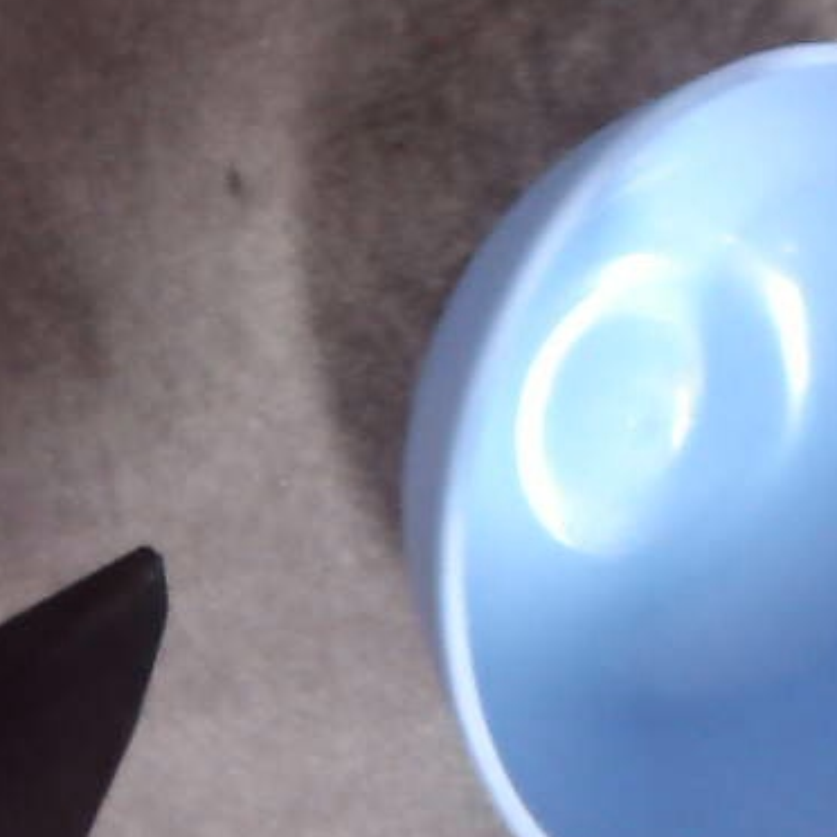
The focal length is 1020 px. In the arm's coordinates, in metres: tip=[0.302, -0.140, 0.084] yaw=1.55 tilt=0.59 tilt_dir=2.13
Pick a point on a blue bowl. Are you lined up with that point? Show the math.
Blue bowl: at (770, 340)
Where the gripper would land: (372, 480)
Offset right in the image ≈ 0.083 m
Offset up in the image ≈ 0.022 m
Image right, in the arm's axes = (cos(yaw), sin(yaw)) = (cos(1.55), sin(1.55)) = (0.021, 1.000)
Image up, in the arm's axes = (-sin(yaw), cos(yaw)) = (-1.000, 0.021)
Move = offset right × image right + offset up × image up = 0.083 × (0.021, 1.000) + 0.022 × (-1.000, 0.021) = (-0.020, 0.083) m
Target = tip + move = (0.302, -0.140) + (-0.020, 0.083) = (0.282, -0.057) m
Distance to move = √((-0.020)² + 0.083²) = 0.085 m
Lined up (within 0.02 m)? 0.085 ≥ 0.02, so no
